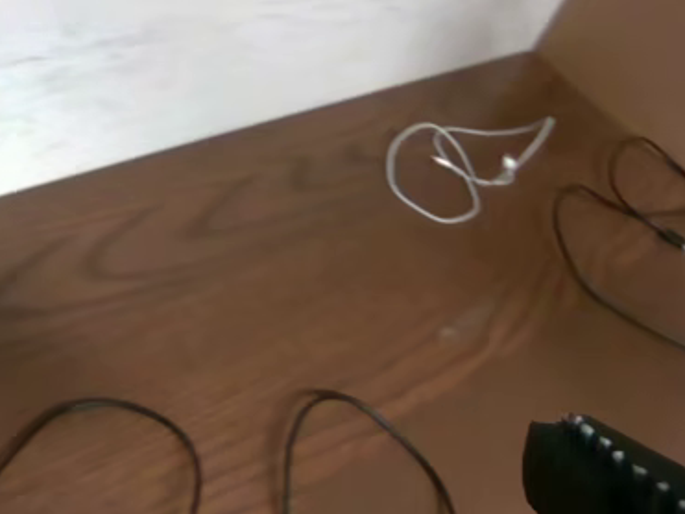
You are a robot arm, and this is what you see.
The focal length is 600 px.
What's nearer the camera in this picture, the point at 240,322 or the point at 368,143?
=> Looking at the point at 240,322 and the point at 368,143, the camera sits closer to the point at 240,322.
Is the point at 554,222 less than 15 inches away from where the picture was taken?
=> no
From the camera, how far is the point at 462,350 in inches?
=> The depth at the point at 462,350 is 23.0 inches.
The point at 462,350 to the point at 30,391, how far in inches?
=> The straight-line distance between the point at 462,350 and the point at 30,391 is 14.8 inches.
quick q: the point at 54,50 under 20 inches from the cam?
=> yes
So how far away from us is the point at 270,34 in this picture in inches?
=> The distance between the camera and the point at 270,34 comes out to 22.7 inches.
